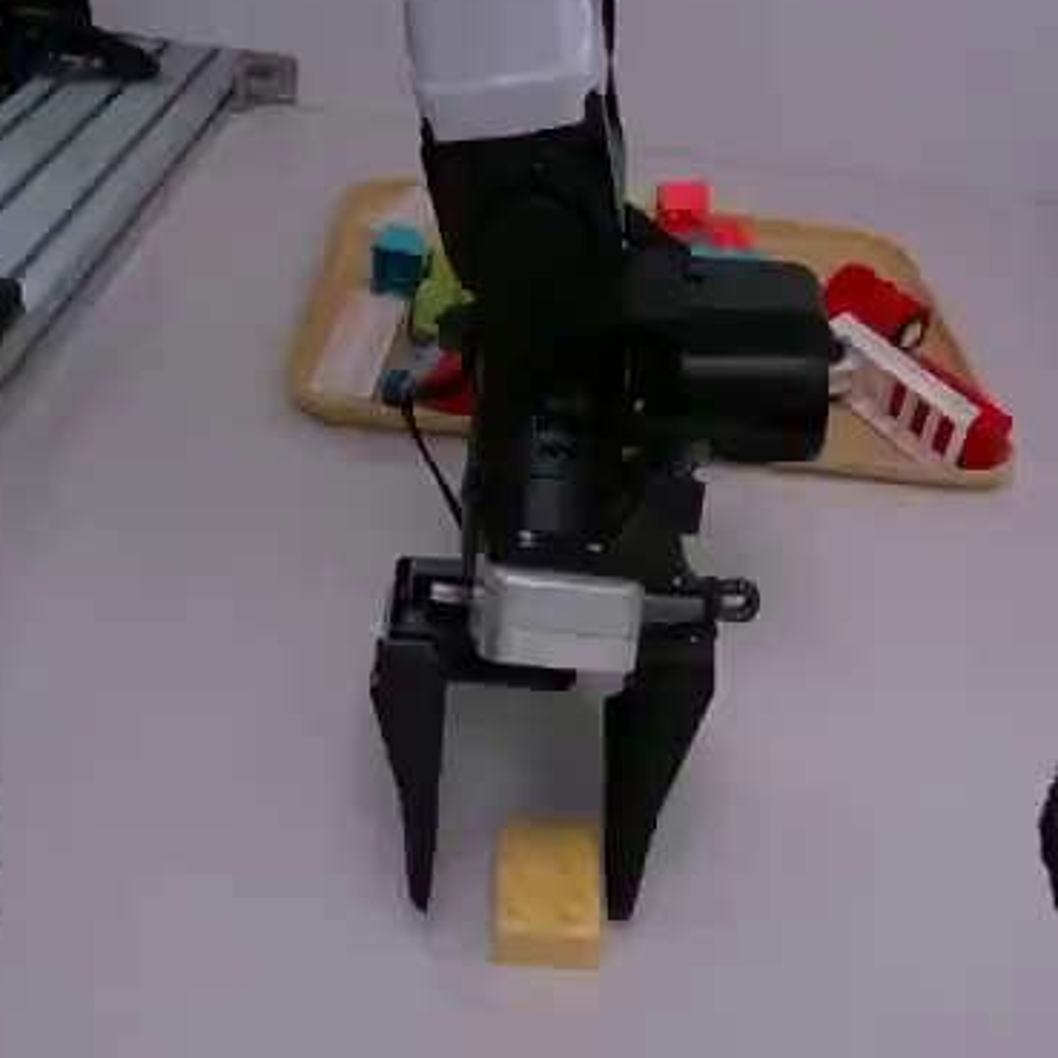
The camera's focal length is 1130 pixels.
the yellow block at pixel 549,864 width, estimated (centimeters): 3.2
